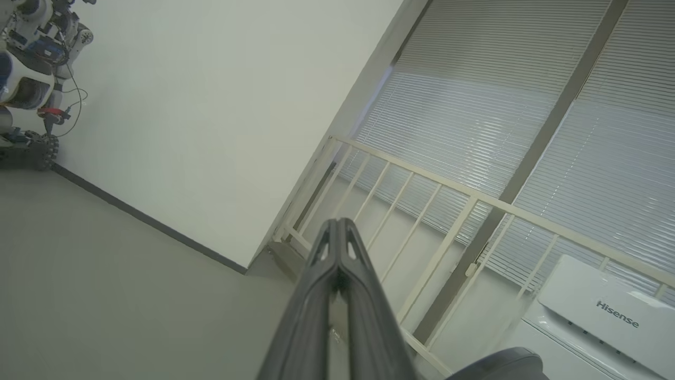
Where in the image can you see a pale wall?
(211, 106)

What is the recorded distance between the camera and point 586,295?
0.406 m

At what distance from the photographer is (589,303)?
398 millimetres

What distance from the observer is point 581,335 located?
1.309 feet

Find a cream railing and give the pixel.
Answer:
(474, 197)
